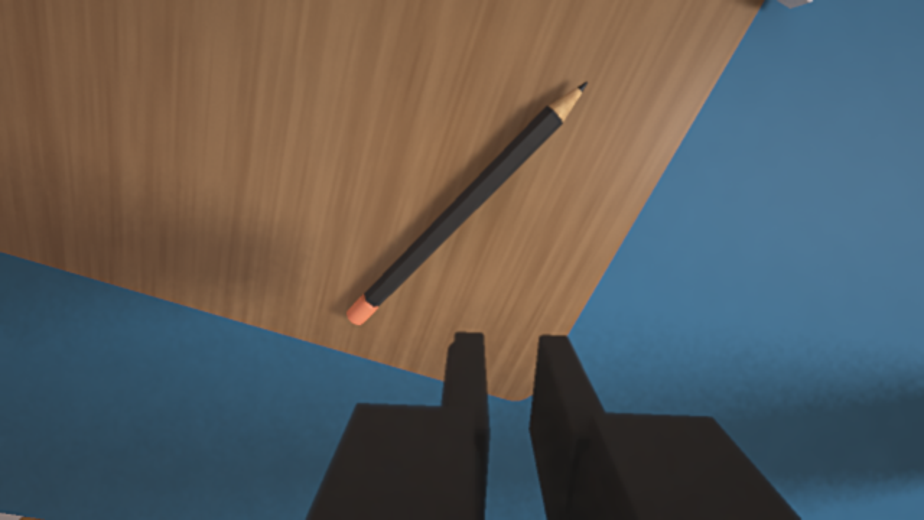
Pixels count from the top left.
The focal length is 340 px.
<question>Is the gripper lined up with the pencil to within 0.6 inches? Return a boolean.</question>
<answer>false</answer>
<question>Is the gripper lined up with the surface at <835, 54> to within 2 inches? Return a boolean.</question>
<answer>false</answer>
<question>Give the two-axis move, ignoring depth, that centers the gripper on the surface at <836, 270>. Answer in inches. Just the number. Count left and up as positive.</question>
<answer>-5.4, 0.1</answer>
